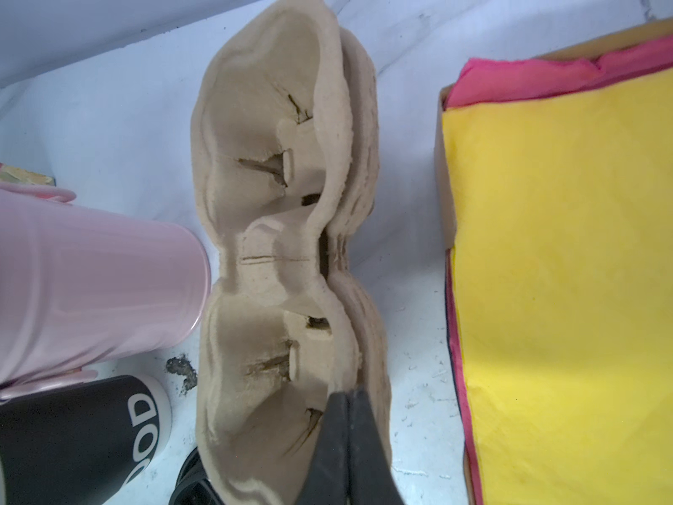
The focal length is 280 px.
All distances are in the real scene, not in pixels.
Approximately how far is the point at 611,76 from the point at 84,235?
0.246 meters

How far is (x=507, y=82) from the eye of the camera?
11.1 centimetres

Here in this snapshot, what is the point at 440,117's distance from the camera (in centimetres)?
12.2

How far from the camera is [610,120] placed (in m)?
0.110

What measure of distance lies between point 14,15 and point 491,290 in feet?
1.539

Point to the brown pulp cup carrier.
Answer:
(269, 244)

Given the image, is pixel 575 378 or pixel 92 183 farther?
pixel 92 183

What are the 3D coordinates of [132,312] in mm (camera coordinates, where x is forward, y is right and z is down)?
(163, -114, 31)

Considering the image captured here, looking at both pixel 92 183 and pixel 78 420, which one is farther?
pixel 92 183

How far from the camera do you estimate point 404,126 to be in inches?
7.09

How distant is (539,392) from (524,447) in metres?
0.021

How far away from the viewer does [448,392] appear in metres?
0.158

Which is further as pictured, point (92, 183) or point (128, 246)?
point (92, 183)

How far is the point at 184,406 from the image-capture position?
216mm

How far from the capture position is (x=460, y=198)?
0.385 feet

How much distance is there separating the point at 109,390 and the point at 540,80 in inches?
11.28

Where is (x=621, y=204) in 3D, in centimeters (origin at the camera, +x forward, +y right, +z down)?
(10.8, 11.3, -1.8)

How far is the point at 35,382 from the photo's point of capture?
0.439 feet
